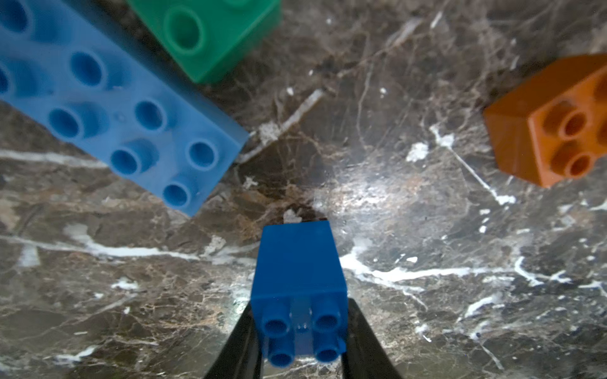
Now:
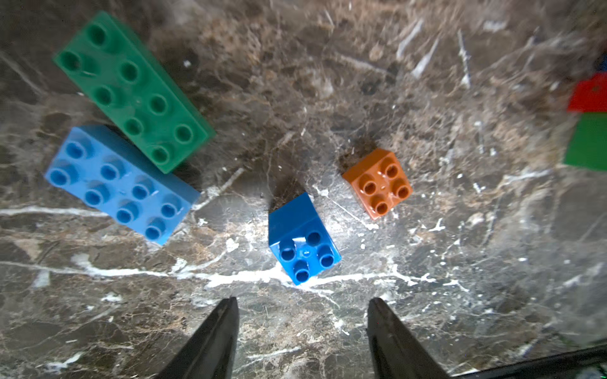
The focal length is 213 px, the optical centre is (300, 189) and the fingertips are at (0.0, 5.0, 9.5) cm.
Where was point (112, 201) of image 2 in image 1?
[102, 135]
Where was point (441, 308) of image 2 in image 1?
[562, 316]
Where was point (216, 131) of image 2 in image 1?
[282, 12]
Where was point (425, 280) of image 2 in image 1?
[556, 280]
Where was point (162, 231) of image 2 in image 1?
[191, 191]
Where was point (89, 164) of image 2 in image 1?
[51, 53]
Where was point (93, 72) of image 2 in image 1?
out of view
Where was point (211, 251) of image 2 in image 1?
[261, 228]
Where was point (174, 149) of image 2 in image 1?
[211, 24]
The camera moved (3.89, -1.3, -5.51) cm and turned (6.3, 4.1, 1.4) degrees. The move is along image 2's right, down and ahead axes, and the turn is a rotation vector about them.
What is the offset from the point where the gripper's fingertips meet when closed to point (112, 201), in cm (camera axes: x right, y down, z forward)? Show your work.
In image 1: (102, 135)
Lens distortion: small
Corrected for the turn = (102, 135) rotated by (-6.3, -4.1, -1.4) degrees = (75, 162)
Shift in y = 162 - 201 = -39 px
Pixels from centre = 162 - 189 = -27 px
Depth = (focal length * move down - pixels from centre * move ahead) / shift = (213 * (-1.3) - (-27) * (-5.51)) / (-39) = (-276.9 - 148.77) / (-39) = -425.67 / (-39) = 10.9 cm
Right of the camera = (x - centre x) * depth / focal length = (112 - 300) * 10.9 / 213 = -9.6 cm
Down from the camera = (y - centre y) * depth / focal length = (201 - 189) * 10.9 / 213 = 0.6 cm
From the fingertips = (right, down, depth) - fingertips = (-9.6, 0.6, 10.9) - (0.0, 5.0, 9.5) = (-9.6, -4.4, 1.4) cm
Would the fingertips close on that exact spot? no
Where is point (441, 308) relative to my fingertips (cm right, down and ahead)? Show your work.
In image 1: (562, 316)
Lens distortion: small
Corrected for the turn = (562, 316) rotated by (-6.3, -4.1, -1.4) degrees = (546, 331)
Shift in x = 546 - 441 = 105 px
Pixels from centre = 546 - 300 = 246 px
Depth = (focal length * move right - pixels from centre * move ahead) / shift = (213 * 3.89 - 246 * (-5.51)) / 105 = (828.57 - (-1355.46)) / 105 = 2184.03 / 105 = 20.8 cm
Right of the camera: about 13.7 cm
Down from the camera: about 10.9 cm
From the fingertips = (right, down, depth) - fingertips = (13.7, 10.9, 20.8) - (0.0, 5.0, 9.5) = (13.7, 5.9, 11.3) cm
Would the fingertips close on that exact spot? no
